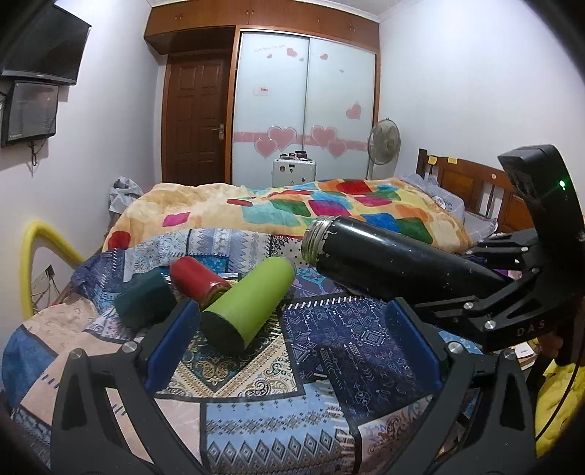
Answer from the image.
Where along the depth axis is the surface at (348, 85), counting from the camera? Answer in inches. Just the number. 74.4
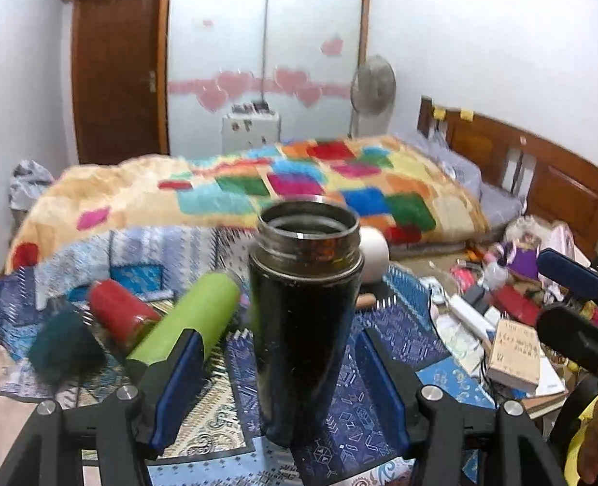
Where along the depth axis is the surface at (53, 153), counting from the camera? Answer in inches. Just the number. 67.0
